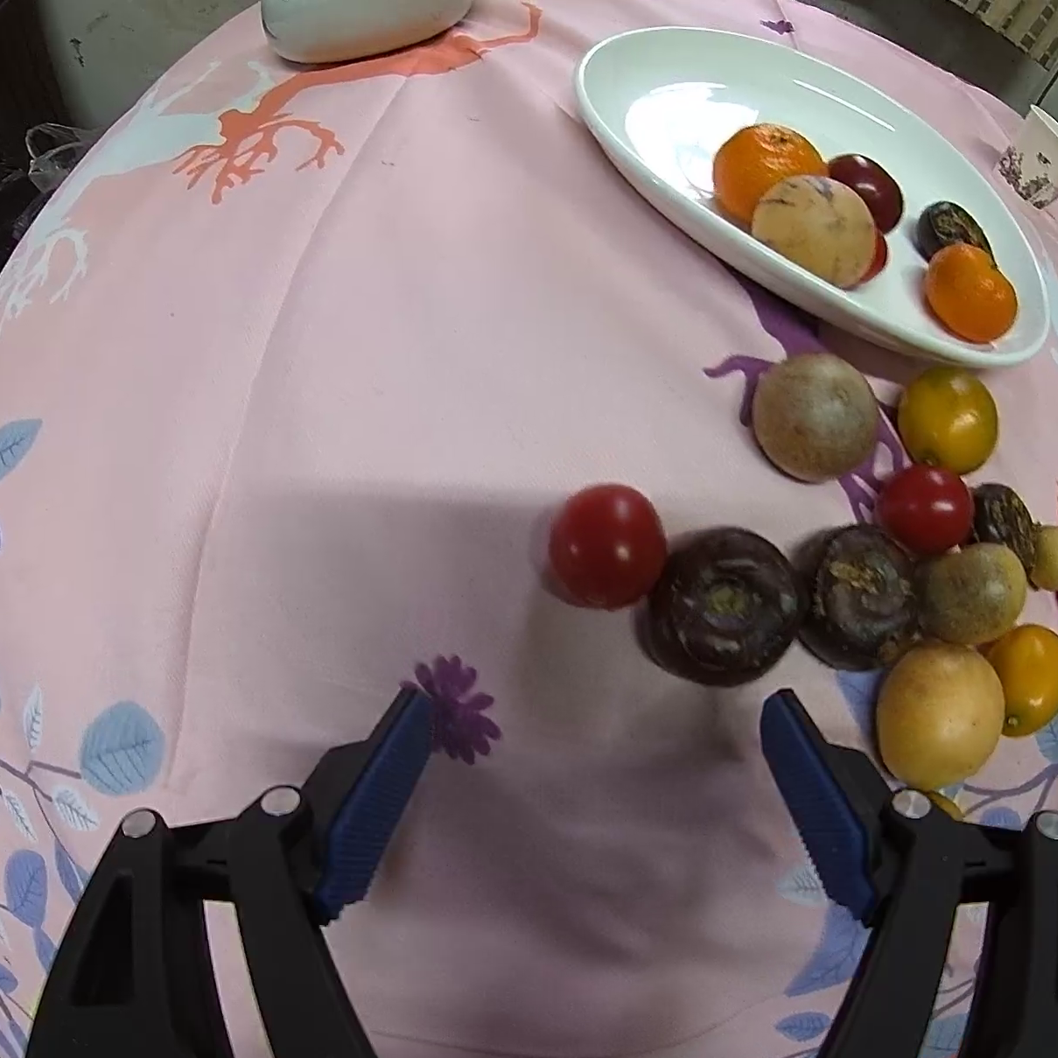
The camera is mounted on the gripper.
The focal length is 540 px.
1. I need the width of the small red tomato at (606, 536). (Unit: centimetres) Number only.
2.8
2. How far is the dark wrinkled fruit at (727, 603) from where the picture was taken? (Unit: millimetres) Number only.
131
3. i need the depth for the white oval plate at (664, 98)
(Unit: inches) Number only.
7.7
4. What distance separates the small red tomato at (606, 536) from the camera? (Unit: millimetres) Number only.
125
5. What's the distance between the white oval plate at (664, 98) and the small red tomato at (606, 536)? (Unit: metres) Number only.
0.237
